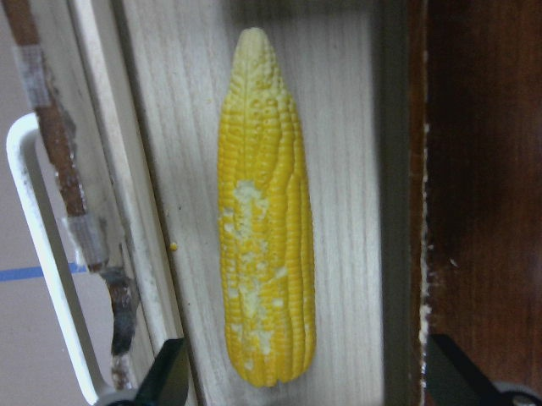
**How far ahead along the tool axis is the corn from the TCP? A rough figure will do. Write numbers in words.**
one inch

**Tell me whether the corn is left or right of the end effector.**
left

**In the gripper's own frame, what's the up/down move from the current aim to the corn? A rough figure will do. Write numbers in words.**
two inches up

